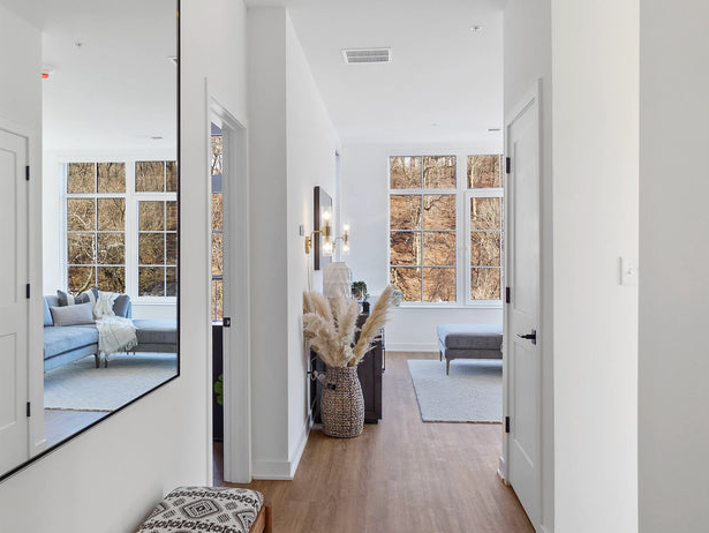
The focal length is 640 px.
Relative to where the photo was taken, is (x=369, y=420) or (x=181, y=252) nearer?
(x=181, y=252)

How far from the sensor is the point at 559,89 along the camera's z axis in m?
2.81

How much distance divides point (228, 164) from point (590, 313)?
202 cm

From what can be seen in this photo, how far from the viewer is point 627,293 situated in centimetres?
281

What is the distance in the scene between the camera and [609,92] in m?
2.80

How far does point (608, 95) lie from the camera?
2.80 metres

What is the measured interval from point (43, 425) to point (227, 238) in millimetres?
2251

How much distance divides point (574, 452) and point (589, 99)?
4.86ft

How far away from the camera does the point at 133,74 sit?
1974mm

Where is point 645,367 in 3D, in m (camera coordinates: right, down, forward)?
(0.67, 0.23, 1.58)

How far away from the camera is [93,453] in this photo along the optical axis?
1.67 metres

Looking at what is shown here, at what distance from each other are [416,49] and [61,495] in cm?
396

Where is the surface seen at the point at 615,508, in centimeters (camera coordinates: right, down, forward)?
(108, 101, 283)

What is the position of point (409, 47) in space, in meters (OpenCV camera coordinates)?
(0.38, -1.54, 4.61)

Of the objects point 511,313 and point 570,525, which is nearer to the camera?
point 570,525

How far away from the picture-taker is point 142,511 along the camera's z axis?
202 centimetres

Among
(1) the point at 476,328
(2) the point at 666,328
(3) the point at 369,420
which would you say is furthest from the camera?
(1) the point at 476,328

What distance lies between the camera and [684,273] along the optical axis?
4.50 ft

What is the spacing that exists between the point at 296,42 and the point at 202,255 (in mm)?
2187

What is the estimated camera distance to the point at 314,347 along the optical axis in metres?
4.58

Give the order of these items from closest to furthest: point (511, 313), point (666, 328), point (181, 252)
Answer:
point (666, 328) < point (181, 252) < point (511, 313)

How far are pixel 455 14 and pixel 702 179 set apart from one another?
9.84 feet
